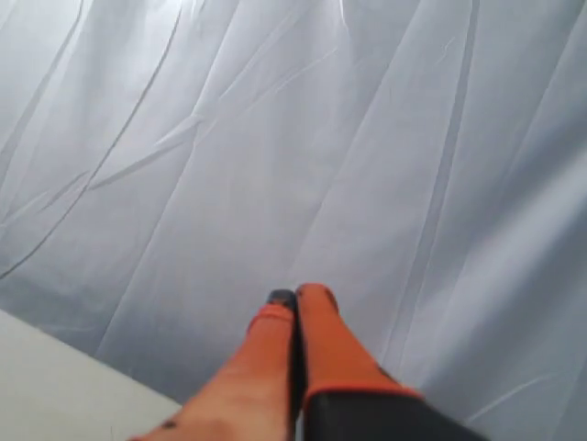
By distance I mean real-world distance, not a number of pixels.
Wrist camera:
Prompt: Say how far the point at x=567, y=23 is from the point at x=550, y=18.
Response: 0.029 m

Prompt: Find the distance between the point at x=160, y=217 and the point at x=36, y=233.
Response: 0.229 m

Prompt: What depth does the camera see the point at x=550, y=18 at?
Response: 0.770 m

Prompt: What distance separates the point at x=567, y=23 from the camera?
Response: 0.768 m

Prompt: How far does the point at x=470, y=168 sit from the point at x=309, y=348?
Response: 0.763 m

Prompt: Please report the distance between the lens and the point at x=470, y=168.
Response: 0.783 m

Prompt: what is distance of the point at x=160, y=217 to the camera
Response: 0.806 m

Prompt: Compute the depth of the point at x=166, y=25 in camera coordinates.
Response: 0.783 m

